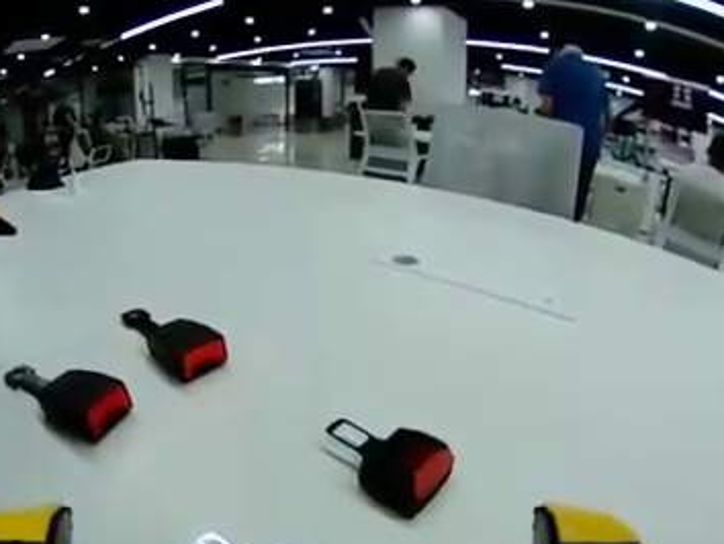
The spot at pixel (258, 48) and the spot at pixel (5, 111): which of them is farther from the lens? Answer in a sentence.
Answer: In this photo, of the spot at pixel (258, 48) and the spot at pixel (5, 111), the more distant one is the spot at pixel (258, 48).
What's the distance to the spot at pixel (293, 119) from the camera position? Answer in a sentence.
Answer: The camera depth at the spot at pixel (293, 119) is 19.8 ft.
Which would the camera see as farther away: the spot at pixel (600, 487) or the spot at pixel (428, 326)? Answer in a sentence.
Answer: Comparing the spot at pixel (600, 487) with the spot at pixel (428, 326), the object at greater depth is the spot at pixel (428, 326).
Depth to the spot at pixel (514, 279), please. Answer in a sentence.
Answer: The spot at pixel (514, 279) appears at a camera distance of 2.0 ft.
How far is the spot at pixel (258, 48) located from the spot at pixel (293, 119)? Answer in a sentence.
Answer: The estimated distance from the spot at pixel (293, 119) to the spot at pixel (258, 48) is 4.5 ft.
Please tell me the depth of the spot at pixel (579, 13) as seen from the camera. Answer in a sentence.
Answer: The z-distance from the camera to the spot at pixel (579, 13) is 13.8 ft.
